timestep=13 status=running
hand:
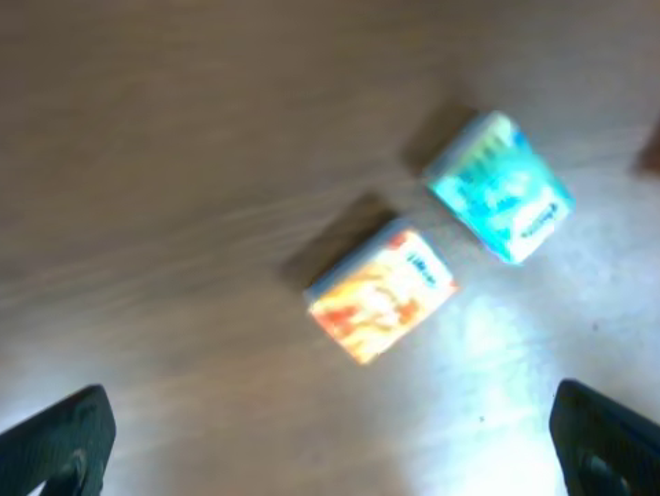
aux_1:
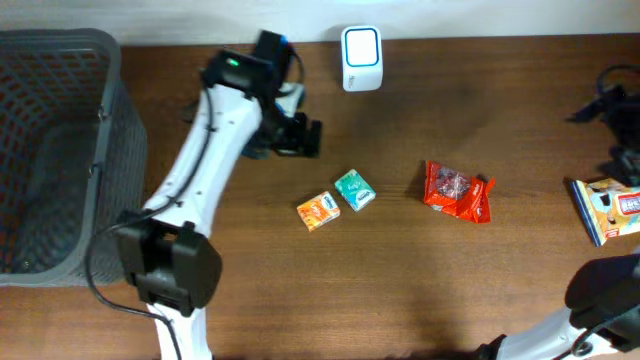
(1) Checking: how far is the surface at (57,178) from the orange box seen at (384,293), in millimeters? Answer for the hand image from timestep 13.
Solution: ~182 mm.
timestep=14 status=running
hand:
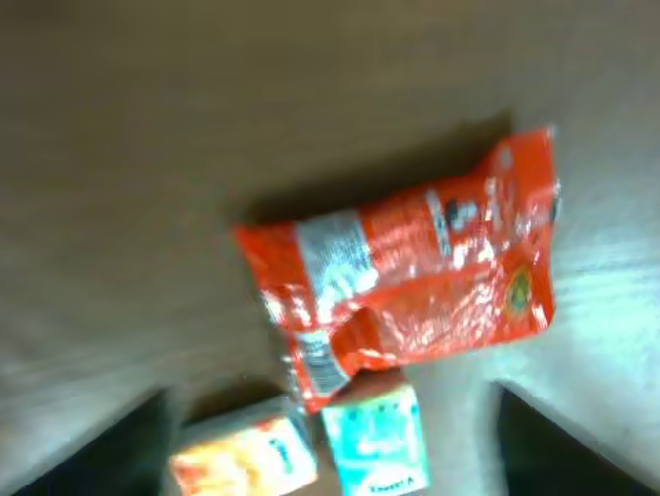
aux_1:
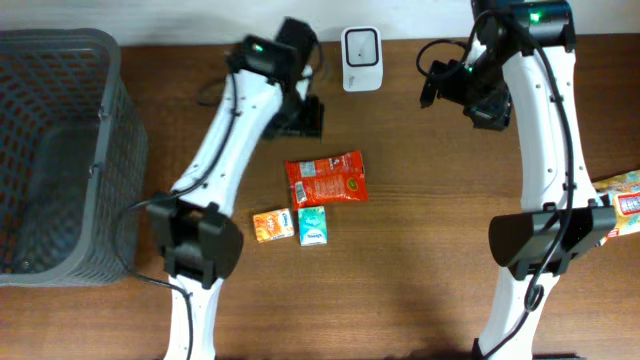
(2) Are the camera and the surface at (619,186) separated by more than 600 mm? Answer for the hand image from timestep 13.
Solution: No.
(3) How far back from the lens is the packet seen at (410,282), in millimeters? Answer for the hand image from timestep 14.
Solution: ~221 mm.
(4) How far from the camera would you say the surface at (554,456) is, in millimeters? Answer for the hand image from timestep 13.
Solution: ~374 mm.
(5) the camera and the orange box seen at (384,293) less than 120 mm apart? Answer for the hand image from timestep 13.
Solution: No.
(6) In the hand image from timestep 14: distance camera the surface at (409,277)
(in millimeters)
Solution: ~220 mm.
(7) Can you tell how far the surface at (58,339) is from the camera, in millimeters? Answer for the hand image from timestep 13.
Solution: ~254 mm.
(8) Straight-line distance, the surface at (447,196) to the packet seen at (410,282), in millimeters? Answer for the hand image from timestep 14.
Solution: ~45 mm.
